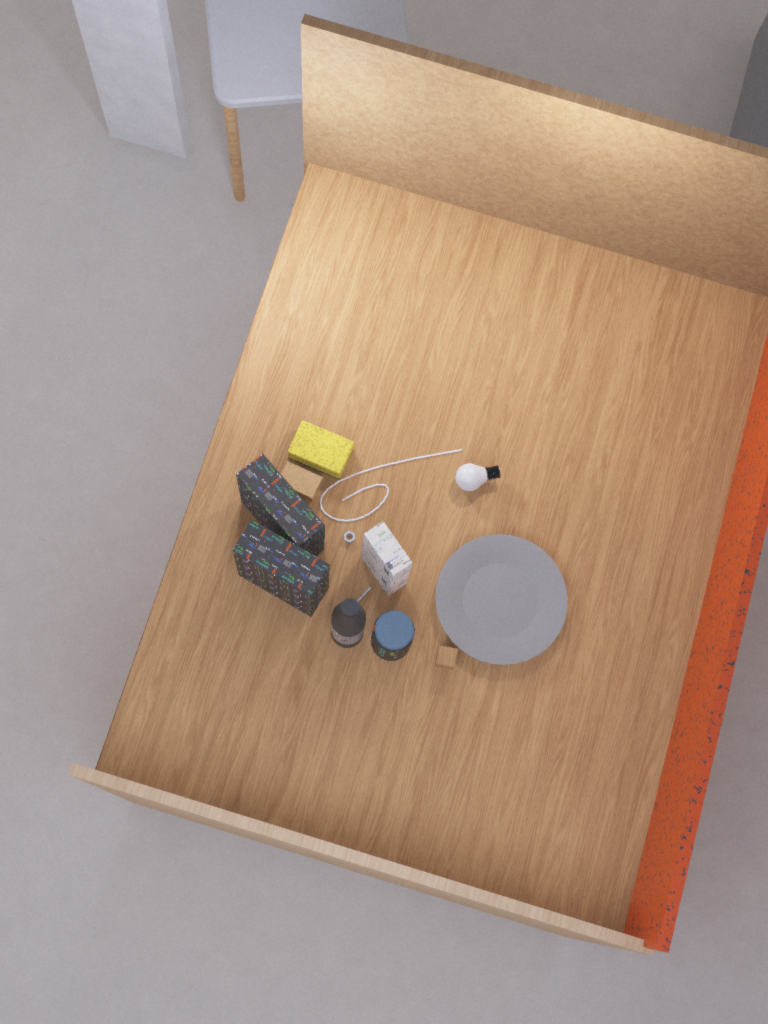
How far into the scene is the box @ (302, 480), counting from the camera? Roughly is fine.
Approximately 2.5 m

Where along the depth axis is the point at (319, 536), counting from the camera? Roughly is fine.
Approximately 2.4 m

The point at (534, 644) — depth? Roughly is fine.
Approximately 2.5 m

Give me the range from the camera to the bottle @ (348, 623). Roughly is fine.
Approximately 2.3 m

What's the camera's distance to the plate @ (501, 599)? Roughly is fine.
Approximately 2.5 m

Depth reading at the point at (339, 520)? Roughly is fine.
Approximately 2.5 m

